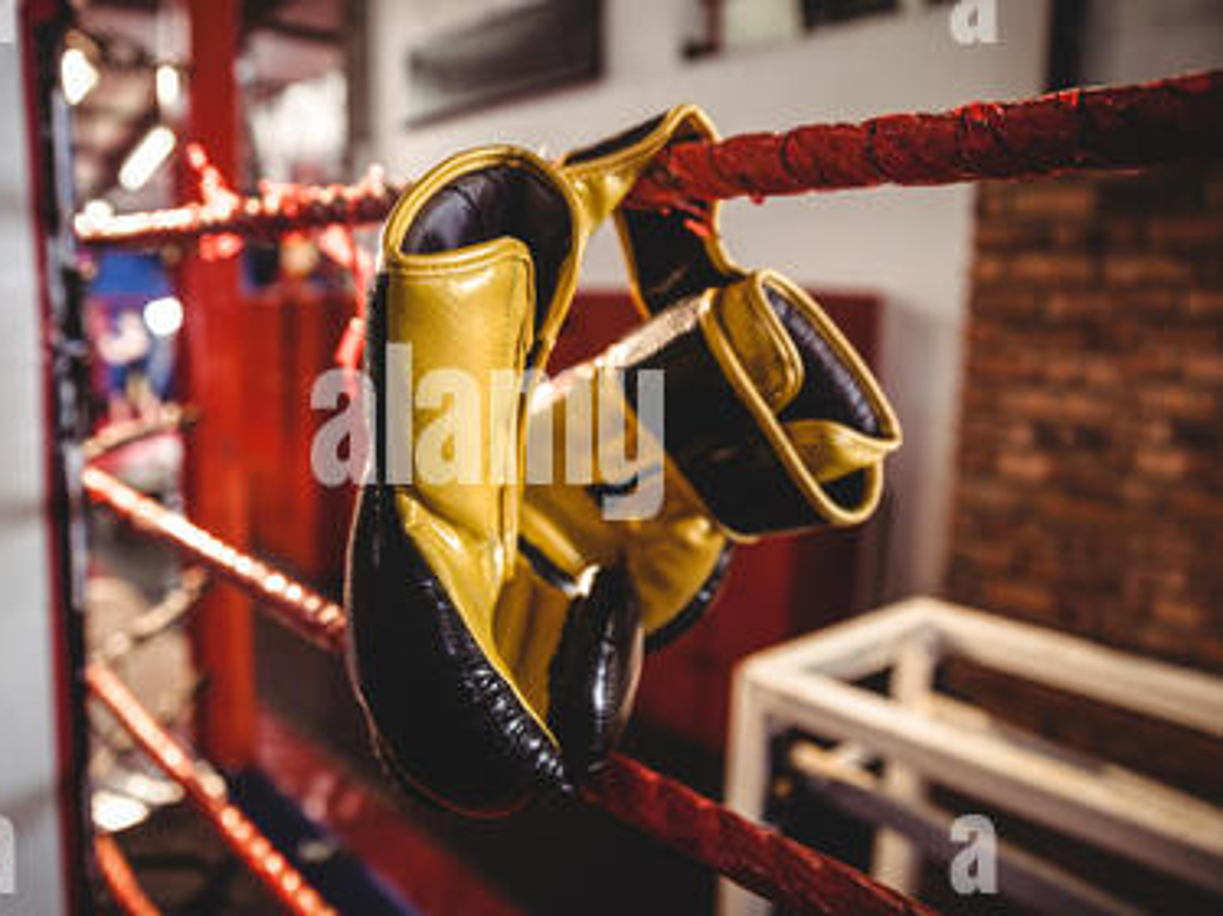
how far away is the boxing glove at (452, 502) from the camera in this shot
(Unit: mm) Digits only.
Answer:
438
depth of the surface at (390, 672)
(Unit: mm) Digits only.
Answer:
441
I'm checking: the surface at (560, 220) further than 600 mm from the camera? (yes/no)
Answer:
no
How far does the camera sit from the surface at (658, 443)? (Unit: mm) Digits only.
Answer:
526
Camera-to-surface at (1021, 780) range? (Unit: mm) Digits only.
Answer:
905
